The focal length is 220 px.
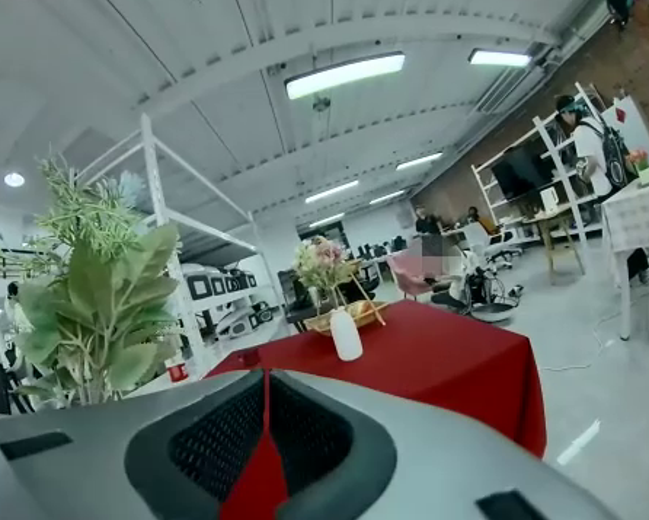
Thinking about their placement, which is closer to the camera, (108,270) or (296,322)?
(108,270)

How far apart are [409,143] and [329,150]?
2043 millimetres

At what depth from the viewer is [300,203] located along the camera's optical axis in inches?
198.23

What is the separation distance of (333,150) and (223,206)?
2.544 metres

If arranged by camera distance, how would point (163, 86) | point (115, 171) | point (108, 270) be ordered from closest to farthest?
point (108, 270), point (115, 171), point (163, 86)

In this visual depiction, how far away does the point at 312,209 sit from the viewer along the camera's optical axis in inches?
203.20

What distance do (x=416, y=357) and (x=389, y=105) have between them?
12.032ft

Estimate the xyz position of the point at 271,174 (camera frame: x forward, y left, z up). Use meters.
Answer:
(3.602, 0.879, 1.510)

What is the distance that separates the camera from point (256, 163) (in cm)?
316.5

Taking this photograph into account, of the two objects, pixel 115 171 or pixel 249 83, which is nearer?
pixel 115 171

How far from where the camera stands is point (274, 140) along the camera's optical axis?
279.2 cm

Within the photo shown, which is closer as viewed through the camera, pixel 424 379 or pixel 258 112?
pixel 424 379

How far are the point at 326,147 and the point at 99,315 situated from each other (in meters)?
3.913

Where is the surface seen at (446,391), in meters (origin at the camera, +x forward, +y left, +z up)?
(0.315, -0.204, -0.204)

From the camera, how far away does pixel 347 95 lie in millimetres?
2459

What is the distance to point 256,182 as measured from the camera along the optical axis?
3687 mm

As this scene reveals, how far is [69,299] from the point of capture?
2.89 inches

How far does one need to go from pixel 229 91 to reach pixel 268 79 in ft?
1.331

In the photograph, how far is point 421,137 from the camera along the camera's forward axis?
4.373m

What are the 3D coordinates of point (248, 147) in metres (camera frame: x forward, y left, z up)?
(2.683, 0.985, 1.554)

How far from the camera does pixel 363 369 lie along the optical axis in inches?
17.65

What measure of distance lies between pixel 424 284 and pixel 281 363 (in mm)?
2700

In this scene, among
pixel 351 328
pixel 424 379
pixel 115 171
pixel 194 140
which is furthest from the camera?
pixel 194 140
